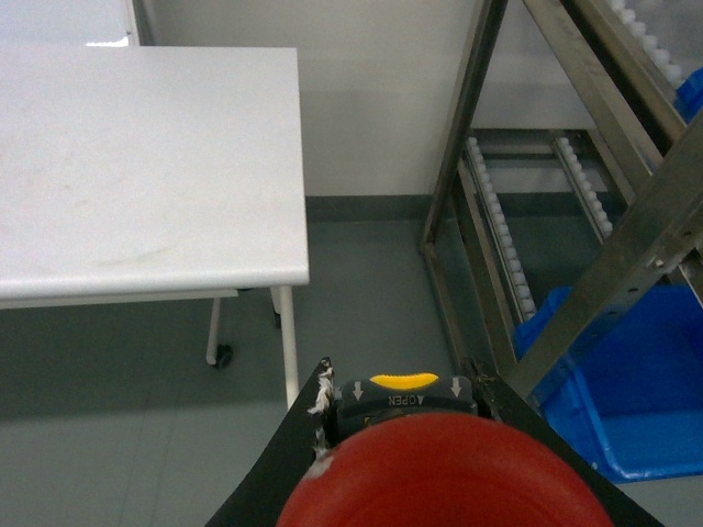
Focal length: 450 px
Find the depth of the spot at (93, 155).
A) 247 millimeters
B) 118 millimeters
C) 514 millimeters
C) 514 millimeters
Find the depth of the spot at (159, 222).
A) 2006 millimeters
B) 956 millimeters
C) 455 millimeters
C) 455 millimeters
Find the depth of the red button near (439, 478).
A) 121 millimeters
B) 15 millimeters
C) 61 millimeters
D) 31 millimeters
C) 61 millimeters
Find the depth of the spot at (603, 304).
A) 565 millimeters
B) 969 millimeters
A) 565 millimeters
Find the depth of the spot at (458, 320).
A) 3044 millimeters
B) 1254 millimeters
C) 805 millimeters
D) 1954 millimeters
B) 1254 millimeters
Find the depth of the spot at (590, 314).
A) 134 millimeters
B) 588 millimeters
C) 281 millimeters
B) 588 millimeters
